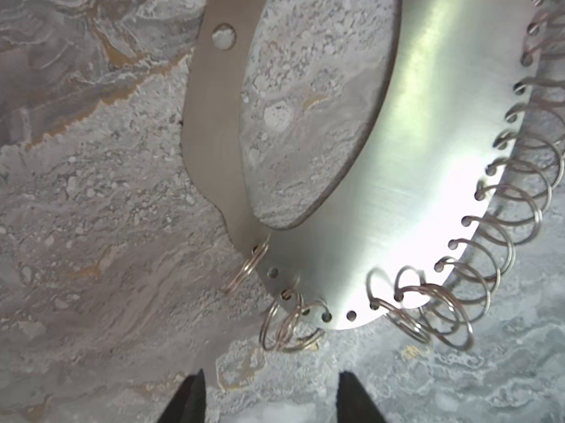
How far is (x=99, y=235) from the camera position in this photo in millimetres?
133

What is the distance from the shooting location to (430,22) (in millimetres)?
126

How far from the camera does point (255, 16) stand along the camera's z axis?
0.404ft

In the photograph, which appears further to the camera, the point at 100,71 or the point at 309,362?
the point at 309,362

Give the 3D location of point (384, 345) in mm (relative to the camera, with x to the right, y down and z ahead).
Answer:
(41, 50, 144)

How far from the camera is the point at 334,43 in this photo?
12.6 centimetres

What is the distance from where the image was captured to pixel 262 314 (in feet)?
0.46

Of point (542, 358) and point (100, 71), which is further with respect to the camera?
point (542, 358)

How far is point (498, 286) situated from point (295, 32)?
0.12m

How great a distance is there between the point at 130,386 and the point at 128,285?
4.0 centimetres

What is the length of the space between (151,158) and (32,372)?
0.10 metres

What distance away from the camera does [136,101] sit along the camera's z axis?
0.414ft

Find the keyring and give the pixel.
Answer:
(422, 131)

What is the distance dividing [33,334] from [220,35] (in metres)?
0.13

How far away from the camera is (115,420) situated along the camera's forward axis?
0.14m

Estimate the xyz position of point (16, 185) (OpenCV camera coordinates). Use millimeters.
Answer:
(-102, -9, 129)

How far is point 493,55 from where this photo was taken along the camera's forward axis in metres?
0.13
